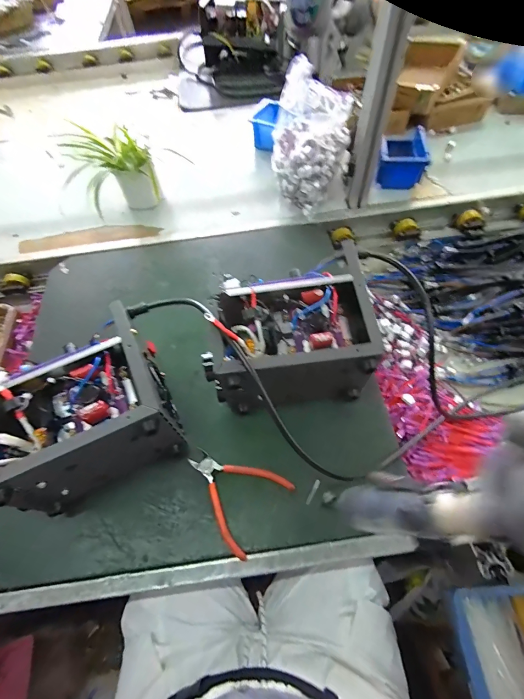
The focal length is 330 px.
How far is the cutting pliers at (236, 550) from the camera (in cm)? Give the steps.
Edge pixels: (200, 450), (245, 560)
Actual size across the view ~ 16.6 cm
Size in pixels = sqrt((245 - 200)**2 + (560 - 450)**2) = 119 px
Distance = focal length * actual size / size in pixels = 330 * 16.6 / 119 = 46.0 cm
